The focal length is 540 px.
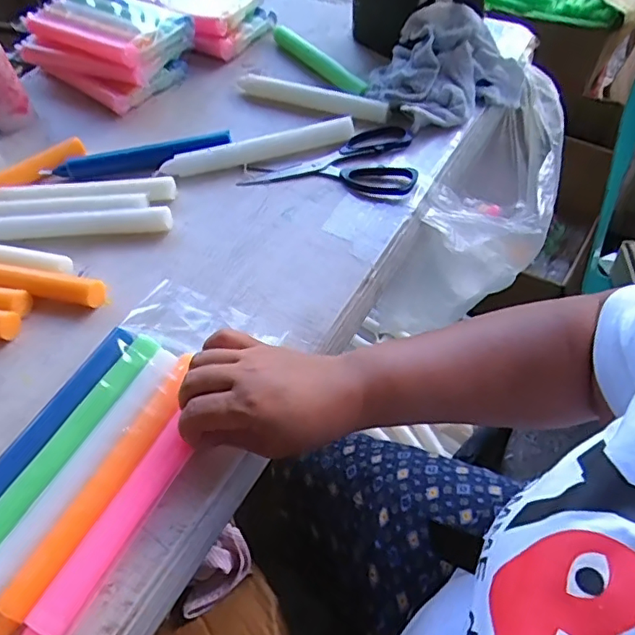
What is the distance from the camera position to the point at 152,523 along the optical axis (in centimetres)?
36.0

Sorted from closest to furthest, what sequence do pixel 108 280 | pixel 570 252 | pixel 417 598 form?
pixel 417 598
pixel 108 280
pixel 570 252

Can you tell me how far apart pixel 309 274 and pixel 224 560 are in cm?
31.6

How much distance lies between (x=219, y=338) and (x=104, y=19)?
51.6 cm

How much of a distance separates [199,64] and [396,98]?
0.296 meters

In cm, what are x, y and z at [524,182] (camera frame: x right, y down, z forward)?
(29.3, -19.1, 76.5)

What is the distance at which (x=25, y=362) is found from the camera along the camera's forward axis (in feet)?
1.474

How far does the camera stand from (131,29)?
0.642 m

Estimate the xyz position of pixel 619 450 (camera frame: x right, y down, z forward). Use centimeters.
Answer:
(13.3, 5.9, 23.9)

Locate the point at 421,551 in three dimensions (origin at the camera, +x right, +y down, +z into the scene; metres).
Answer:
(0.088, 0.198, 0.459)

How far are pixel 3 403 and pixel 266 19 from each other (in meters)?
0.584

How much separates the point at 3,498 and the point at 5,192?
34.3cm

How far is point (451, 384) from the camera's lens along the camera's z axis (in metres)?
0.359

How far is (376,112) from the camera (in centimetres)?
58.8

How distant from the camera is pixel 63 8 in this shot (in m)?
0.709

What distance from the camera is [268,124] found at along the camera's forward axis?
63.0 cm

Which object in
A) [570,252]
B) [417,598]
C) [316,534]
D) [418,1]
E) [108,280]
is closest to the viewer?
[417,598]

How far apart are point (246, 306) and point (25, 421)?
0.193m

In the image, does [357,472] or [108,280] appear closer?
[108,280]

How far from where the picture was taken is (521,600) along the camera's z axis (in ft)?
0.751

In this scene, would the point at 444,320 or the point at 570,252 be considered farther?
the point at 570,252

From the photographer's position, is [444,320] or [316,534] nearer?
[316,534]

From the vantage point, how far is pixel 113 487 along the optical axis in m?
0.349
